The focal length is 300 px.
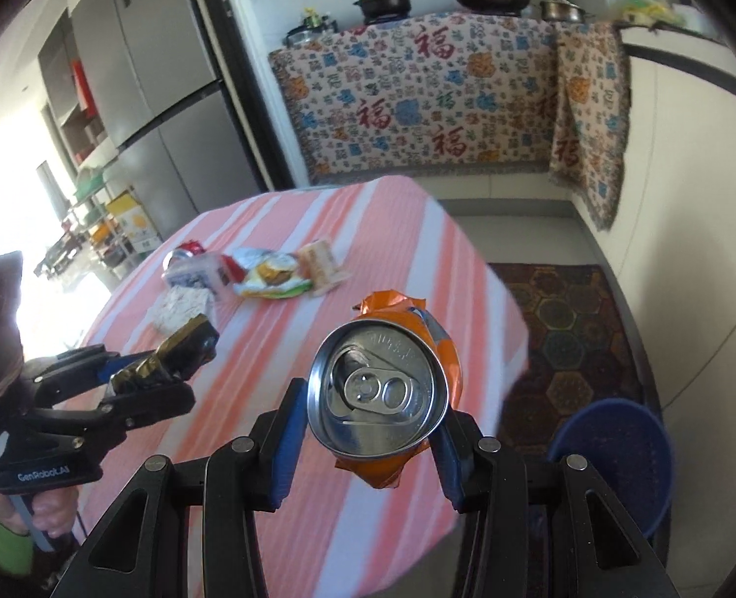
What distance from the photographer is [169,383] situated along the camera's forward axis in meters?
0.118

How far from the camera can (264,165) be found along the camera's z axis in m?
1.068

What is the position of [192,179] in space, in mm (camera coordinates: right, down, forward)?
(-821, -570, 1183)

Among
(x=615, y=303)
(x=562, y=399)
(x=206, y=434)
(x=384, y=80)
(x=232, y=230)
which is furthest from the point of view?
(x=384, y=80)

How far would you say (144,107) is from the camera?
0.904 m

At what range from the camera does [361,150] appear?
1021 millimetres

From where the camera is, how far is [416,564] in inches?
5.15

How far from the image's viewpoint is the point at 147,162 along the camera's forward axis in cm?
112.9

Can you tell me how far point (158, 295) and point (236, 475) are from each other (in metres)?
0.466

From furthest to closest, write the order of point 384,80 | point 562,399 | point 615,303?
point 384,80
point 615,303
point 562,399

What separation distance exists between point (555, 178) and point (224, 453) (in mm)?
1130

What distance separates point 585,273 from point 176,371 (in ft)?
3.598

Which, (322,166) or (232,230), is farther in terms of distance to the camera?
(322,166)

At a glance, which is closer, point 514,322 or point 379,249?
point 514,322

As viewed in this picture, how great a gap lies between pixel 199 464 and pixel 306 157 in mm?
1196

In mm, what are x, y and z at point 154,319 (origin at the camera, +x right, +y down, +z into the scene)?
(-248, 21, 291)

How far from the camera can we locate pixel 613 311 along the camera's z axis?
2.335ft

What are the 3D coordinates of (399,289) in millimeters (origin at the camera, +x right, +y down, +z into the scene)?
(30, -9, 289)

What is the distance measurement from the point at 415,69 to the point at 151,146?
48.33 inches

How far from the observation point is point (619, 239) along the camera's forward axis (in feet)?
2.101

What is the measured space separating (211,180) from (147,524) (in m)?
1.437

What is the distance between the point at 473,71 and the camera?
0.719 meters

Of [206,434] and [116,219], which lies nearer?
[206,434]
